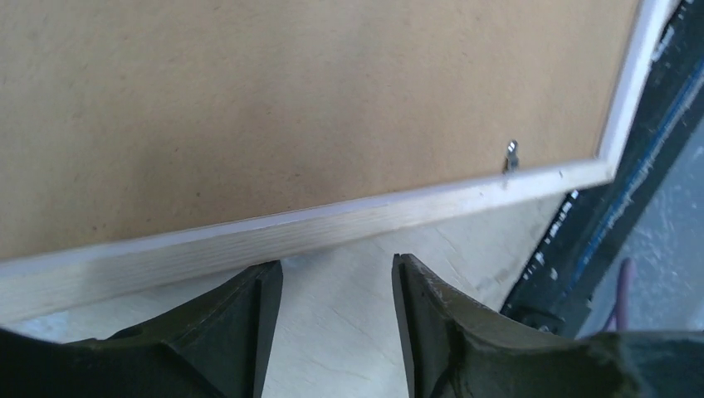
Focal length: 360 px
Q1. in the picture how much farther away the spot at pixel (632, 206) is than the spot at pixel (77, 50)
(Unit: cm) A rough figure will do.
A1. approximately 20 cm

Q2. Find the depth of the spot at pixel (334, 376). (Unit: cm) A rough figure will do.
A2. approximately 20 cm

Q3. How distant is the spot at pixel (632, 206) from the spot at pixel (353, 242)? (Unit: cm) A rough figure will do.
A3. approximately 26 cm

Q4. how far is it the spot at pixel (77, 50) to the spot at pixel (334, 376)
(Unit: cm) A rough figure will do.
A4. approximately 19 cm

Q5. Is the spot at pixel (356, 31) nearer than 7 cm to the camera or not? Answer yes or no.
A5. no

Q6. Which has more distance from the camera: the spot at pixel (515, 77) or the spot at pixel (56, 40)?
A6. the spot at pixel (515, 77)

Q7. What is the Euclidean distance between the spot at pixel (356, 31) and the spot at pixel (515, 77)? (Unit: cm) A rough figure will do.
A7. approximately 10 cm

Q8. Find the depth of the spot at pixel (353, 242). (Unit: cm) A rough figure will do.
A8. approximately 17 cm

